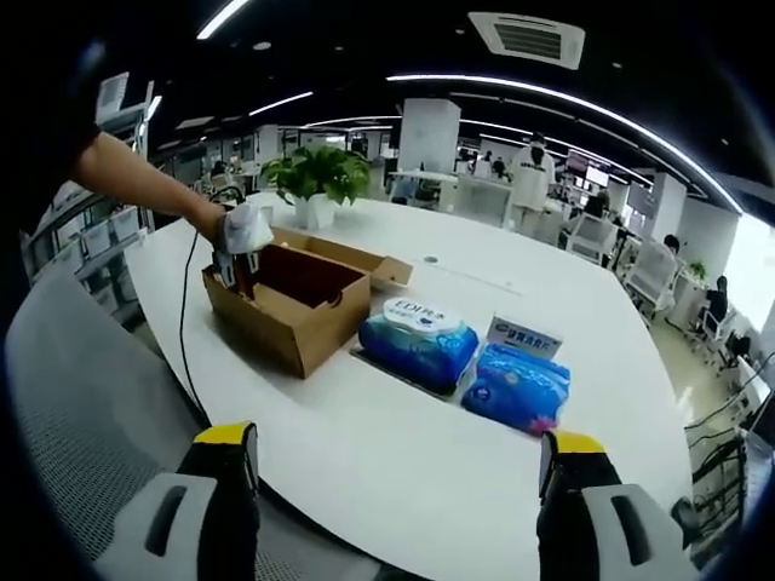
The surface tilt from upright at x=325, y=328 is 0°.
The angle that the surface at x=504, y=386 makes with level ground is 52°.
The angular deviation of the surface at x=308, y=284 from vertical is 9°.
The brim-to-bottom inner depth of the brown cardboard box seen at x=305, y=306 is 3.4 inches.
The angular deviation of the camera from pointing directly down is 59°.
